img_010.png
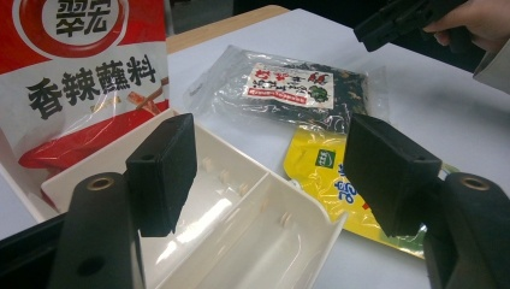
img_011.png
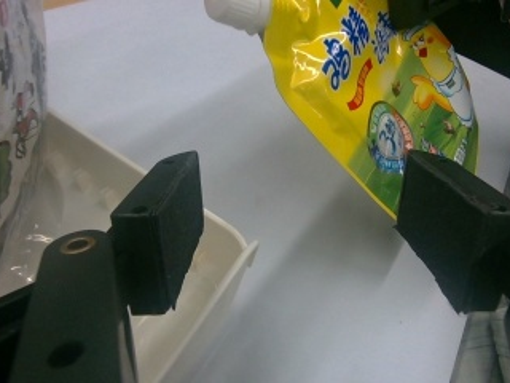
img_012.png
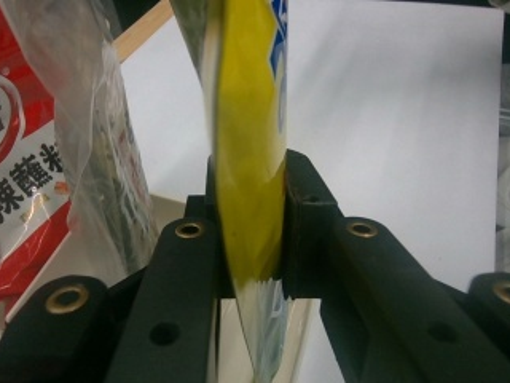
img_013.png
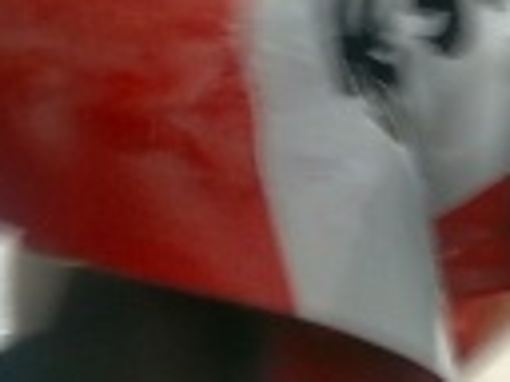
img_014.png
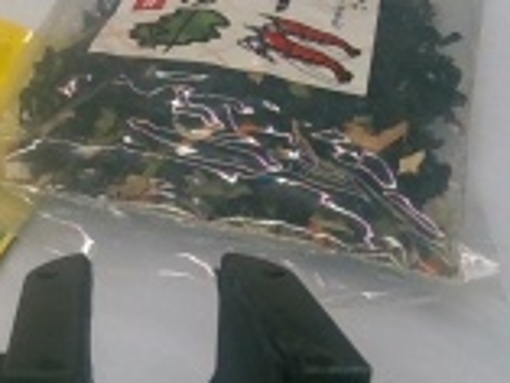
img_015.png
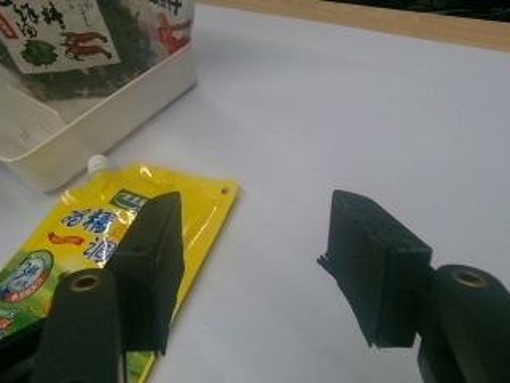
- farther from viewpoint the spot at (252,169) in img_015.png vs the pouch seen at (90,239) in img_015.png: The spot at (252,169) in img_015.png.
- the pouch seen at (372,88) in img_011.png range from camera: 190 millimeters.
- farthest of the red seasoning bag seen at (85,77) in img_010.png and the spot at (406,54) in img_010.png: The spot at (406,54) in img_010.png.
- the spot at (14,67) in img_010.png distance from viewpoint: 165 millimeters.
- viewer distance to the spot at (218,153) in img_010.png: 262 millimeters.
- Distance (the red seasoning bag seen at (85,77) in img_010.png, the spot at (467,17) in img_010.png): 423 millimeters.
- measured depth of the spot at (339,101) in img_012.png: 428 millimeters.
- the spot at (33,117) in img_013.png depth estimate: 67 millimeters.
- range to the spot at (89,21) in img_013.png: 66 millimeters.
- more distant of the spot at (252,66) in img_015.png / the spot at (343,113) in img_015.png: The spot at (252,66) in img_015.png.
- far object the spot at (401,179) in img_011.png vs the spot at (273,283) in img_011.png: The spot at (273,283) in img_011.png.
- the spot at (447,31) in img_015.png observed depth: 406 millimeters.
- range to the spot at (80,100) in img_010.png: 210 millimeters.
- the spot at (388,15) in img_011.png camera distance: 201 millimeters.
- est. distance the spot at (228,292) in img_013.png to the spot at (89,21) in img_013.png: 24 millimeters.
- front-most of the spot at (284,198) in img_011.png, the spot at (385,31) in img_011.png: The spot at (385,31) in img_011.png.
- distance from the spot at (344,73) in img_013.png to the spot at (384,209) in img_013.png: 13 millimeters.
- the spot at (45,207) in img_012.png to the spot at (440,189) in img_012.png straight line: 346 millimeters.
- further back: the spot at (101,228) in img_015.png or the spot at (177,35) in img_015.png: The spot at (177,35) in img_015.png.
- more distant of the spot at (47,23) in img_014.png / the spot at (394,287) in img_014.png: The spot at (47,23) in img_014.png.
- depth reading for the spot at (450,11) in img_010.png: 315 millimeters.
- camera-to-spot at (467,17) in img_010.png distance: 316 millimeters.
